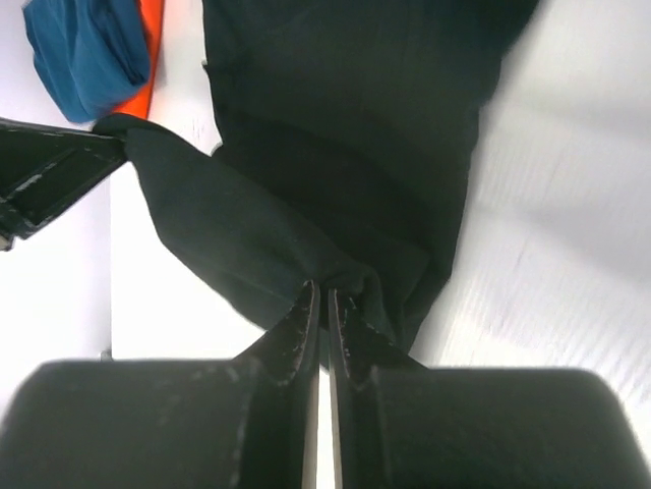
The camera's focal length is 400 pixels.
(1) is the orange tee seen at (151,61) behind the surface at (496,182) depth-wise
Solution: yes
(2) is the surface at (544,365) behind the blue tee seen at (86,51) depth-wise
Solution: no
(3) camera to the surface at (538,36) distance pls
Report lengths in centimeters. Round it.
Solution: 18 cm
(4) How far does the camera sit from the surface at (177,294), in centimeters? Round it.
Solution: 47 cm
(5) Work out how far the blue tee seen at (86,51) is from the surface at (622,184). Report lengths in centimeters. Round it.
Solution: 47 cm
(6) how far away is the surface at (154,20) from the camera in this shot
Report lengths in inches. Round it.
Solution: 16 in
